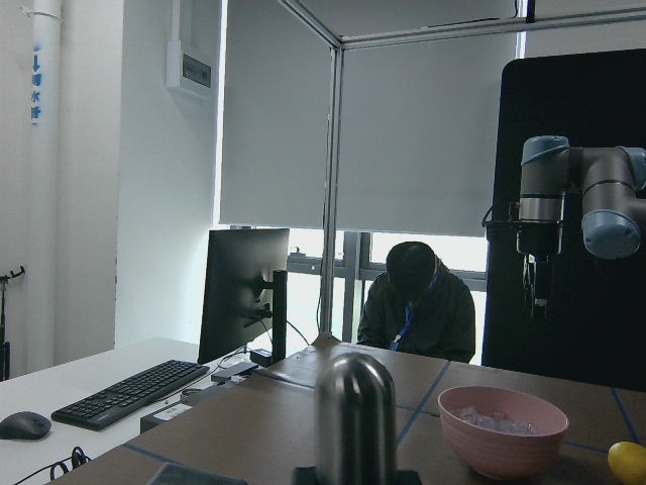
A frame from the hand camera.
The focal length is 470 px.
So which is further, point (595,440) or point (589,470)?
point (595,440)
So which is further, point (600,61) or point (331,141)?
point (600,61)
